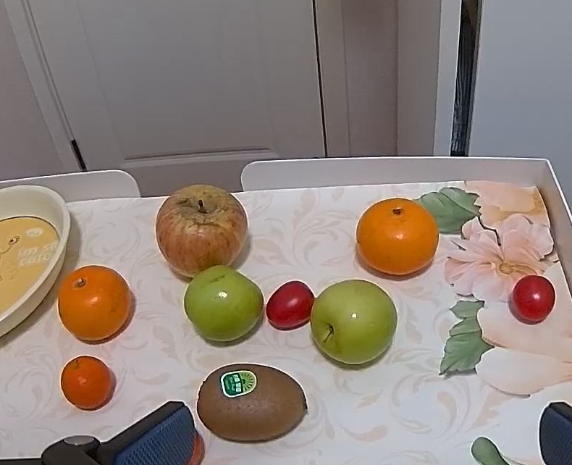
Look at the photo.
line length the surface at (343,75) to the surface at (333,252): 3 feet
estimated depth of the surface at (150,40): 4 feet
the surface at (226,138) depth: 5 feet
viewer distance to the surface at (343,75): 4 feet
